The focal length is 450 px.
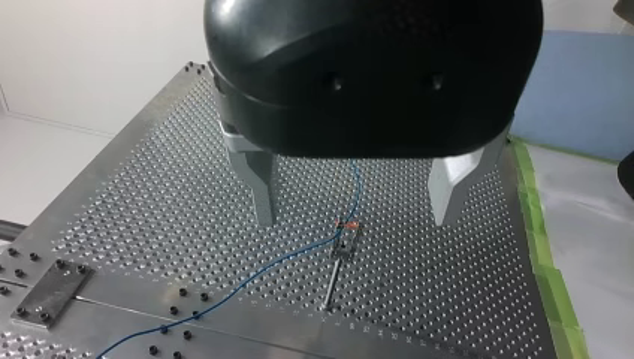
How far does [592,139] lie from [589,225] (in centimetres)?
38.1

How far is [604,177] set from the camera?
1058 mm

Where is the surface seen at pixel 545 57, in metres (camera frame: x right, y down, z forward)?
(0.642, -0.392, 1.314)

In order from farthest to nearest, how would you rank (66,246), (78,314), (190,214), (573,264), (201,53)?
(201,53) > (573,264) > (190,214) > (66,246) > (78,314)

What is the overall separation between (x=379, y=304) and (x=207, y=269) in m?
0.255

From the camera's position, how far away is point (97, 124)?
6.333 feet

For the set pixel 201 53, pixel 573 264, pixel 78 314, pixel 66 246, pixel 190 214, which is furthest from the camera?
pixel 201 53

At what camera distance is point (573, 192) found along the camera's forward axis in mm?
985

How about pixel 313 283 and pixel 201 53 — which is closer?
pixel 313 283

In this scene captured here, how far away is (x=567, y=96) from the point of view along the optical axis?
125.1 centimetres

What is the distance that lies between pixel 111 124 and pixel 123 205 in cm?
135.3

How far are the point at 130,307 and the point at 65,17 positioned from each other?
4.819 feet

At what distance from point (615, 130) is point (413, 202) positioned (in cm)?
69.7

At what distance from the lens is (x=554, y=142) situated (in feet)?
3.889

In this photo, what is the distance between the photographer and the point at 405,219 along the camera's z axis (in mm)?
819

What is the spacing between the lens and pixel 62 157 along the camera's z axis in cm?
182.2

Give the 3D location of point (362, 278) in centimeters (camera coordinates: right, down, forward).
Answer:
(6.2, 13.1, 69.5)

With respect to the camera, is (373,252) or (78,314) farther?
(373,252)

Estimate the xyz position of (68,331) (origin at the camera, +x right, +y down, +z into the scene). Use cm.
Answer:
(-31.0, 16.8, 55.6)

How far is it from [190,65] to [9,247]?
2.128ft

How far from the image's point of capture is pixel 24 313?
55.8cm

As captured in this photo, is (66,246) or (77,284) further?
(66,246)

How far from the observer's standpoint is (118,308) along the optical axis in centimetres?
59.0
